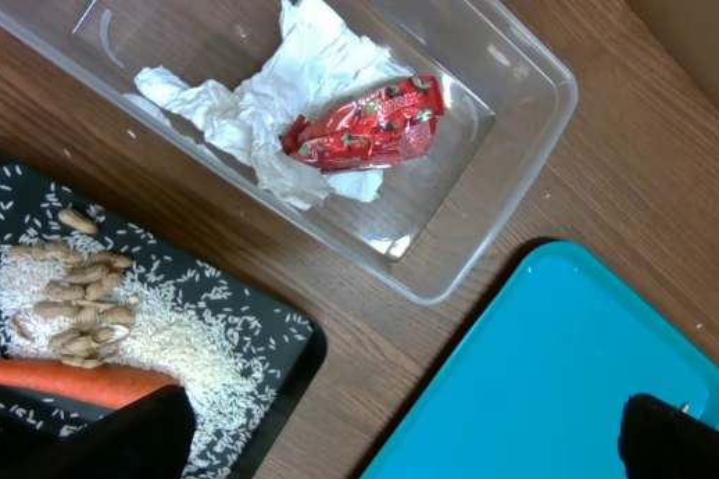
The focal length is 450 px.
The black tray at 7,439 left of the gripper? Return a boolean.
true

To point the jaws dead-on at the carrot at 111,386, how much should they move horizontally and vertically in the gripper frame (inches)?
8.4 inches to the left, 6.2 inches down

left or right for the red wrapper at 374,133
left

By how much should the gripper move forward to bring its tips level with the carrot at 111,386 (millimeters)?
174 millimeters

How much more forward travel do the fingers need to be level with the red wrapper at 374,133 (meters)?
0.243 meters

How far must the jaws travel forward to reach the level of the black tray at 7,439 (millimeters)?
158 millimeters

